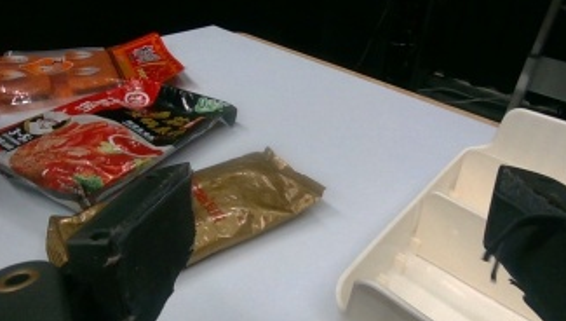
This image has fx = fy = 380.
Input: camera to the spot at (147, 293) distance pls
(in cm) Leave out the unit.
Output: 6.8
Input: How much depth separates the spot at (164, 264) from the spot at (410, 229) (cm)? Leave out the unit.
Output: 18.9
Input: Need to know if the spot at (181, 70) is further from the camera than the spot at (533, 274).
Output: Yes.
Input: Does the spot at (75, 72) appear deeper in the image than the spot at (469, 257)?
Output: Yes.
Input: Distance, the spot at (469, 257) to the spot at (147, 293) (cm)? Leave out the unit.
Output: 24.1
